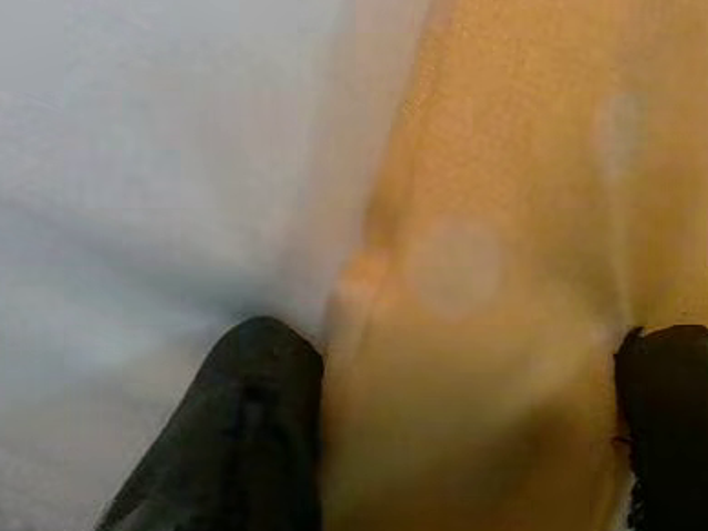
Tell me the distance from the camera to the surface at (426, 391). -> Looks like 8.7 cm.
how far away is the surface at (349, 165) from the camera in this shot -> The camera is 8.9 cm from the surface at (349, 165).
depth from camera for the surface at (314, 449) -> I'd say 8.4 cm.
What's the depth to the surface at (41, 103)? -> It's roughly 8.7 cm from the lens.
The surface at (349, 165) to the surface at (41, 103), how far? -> ~3.5 cm
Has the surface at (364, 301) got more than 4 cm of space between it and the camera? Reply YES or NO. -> YES
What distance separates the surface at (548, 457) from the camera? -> Close to 9.0 cm.
